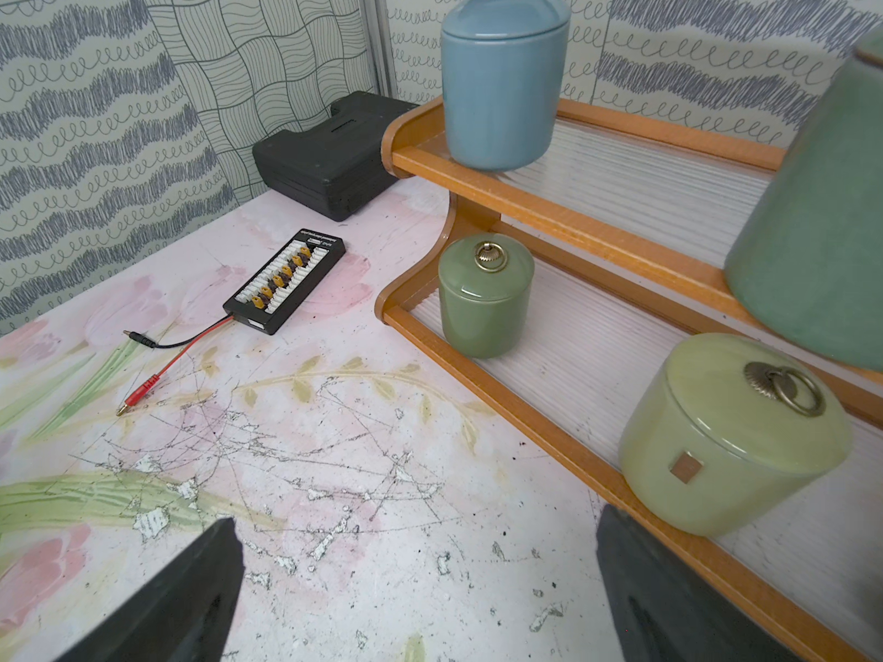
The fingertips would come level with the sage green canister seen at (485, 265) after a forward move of 202 mm.
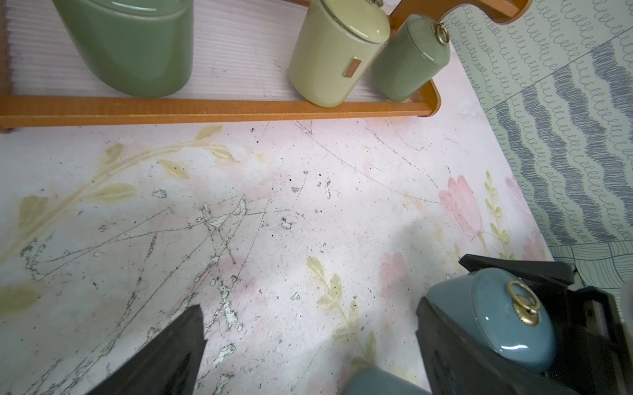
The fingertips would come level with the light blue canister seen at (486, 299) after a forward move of 66 mm.
